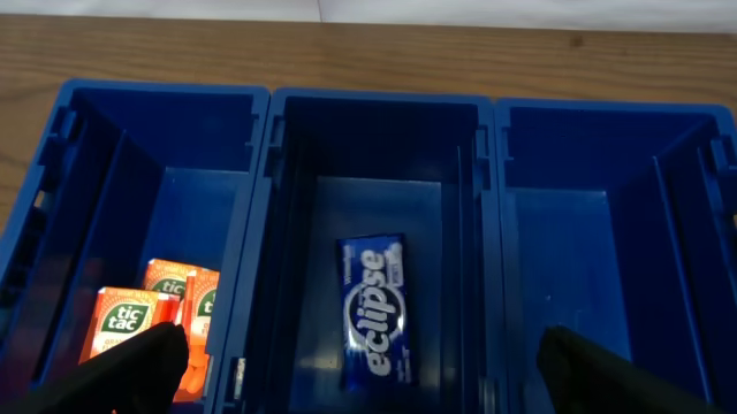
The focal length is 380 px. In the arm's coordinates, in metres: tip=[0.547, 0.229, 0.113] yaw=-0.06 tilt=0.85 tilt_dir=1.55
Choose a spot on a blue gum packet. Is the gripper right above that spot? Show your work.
Blue gum packet: pixel (374, 313)
Going straight down, the gripper lands at: (374, 336)
Offset right in the picture ≈ 0.000 m
Offset up in the picture ≈ 0.011 m
Picture right, in the arm's axes = (cos(yaw), sin(yaw)) = (cos(-0.06), sin(-0.06)) = (0.998, -0.060)
Picture up, in the arm's axes = (-sin(yaw), cos(yaw)) = (0.060, 0.998)
Move = offset right × picture right + offset up × picture up = 0.000 × (0.998, -0.060) + 0.011 × (0.060, 0.998) = (0.001, 0.011) m
New position = tip + move = (0.547, 0.229) + (0.001, 0.011) = (0.548, 0.240) m
Distance to move = √(0.001² + 0.011²) = 0.011 m
Lined up (within 0.02 m)? 0.011 < 0.02, so yes
